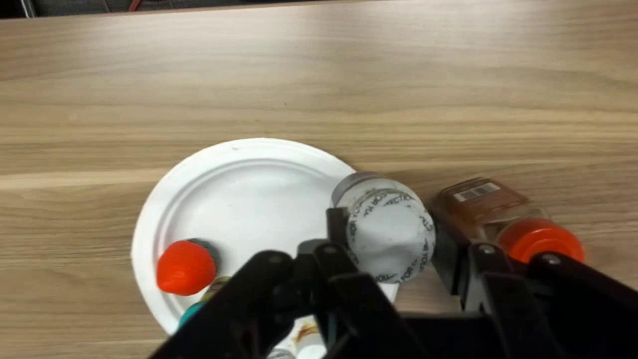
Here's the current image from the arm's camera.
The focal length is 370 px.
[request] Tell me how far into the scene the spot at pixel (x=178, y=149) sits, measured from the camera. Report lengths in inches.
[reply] 11.7
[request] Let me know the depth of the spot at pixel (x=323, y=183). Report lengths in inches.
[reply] 11.3
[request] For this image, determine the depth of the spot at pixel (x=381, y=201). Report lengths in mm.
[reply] 161
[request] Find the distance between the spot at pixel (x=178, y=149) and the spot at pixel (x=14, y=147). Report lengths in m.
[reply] 0.134
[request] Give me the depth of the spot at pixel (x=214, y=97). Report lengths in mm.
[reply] 287
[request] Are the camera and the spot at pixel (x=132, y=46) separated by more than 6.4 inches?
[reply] yes
